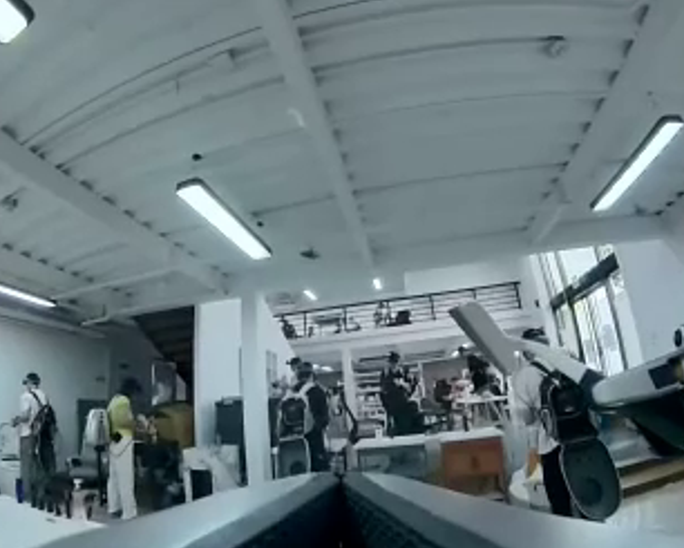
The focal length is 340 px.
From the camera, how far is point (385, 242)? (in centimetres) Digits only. 399.2
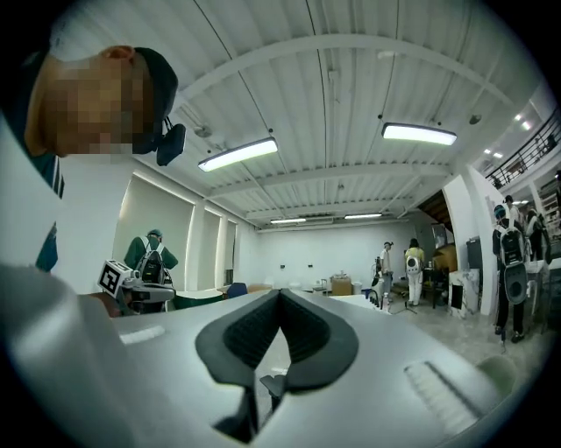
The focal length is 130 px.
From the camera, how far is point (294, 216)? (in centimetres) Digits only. 470.4
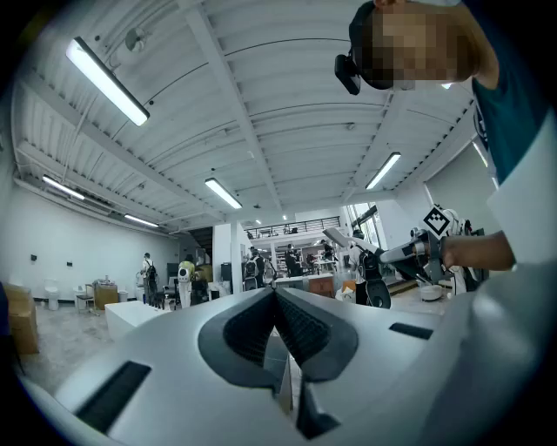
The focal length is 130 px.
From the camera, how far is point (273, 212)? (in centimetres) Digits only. 412.8
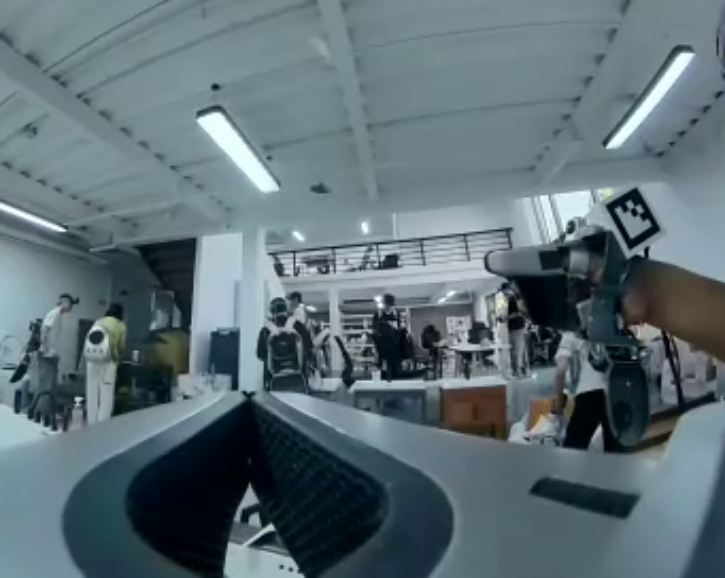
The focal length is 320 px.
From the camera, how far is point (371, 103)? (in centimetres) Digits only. 229.4
